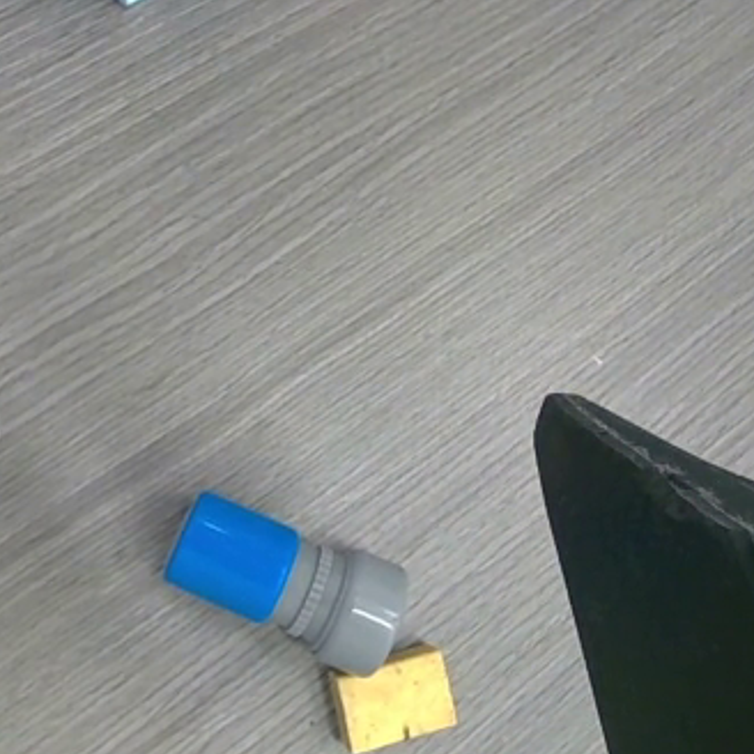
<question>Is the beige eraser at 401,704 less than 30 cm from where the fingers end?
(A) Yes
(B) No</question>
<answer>A</answer>
